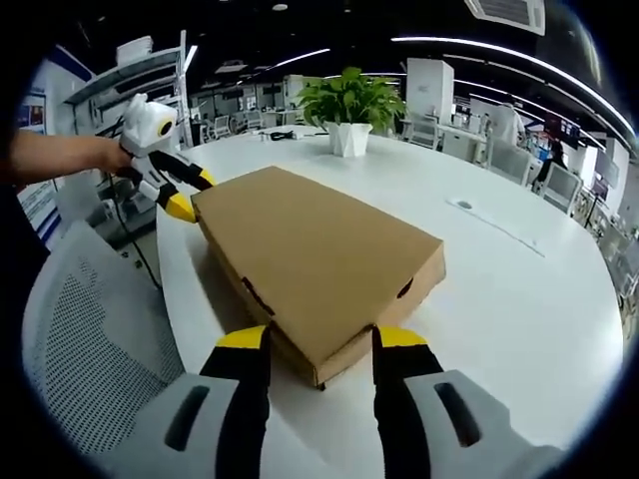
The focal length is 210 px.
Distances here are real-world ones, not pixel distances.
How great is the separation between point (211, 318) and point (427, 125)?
3.465 m

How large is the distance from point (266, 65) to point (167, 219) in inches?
279.25

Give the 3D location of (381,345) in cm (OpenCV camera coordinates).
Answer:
(2.8, 5.0, 8.6)

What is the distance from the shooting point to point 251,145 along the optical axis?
100.9 cm

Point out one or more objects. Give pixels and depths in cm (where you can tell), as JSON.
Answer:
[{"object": "box", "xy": [315, 254], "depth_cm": 15.8}, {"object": "grey mesh chair", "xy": [85, 349]}, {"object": "potted green plant", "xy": [347, 105], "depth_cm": 53.9}]

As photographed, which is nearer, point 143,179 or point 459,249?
point 143,179

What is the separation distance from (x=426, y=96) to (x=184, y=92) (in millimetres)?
5197

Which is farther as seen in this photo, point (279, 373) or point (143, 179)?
point (143, 179)

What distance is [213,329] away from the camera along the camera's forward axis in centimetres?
20.1

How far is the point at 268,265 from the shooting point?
0.495ft

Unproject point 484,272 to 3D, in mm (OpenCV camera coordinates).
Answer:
(256, 56, 253)

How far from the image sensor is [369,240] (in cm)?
16.8

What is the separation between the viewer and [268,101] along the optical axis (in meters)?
5.855

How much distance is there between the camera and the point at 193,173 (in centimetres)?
27.4

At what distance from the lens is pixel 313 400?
14.5 centimetres

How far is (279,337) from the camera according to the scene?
11.9 cm

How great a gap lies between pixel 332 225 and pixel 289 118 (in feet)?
18.635

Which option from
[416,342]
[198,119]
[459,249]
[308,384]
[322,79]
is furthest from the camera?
[198,119]
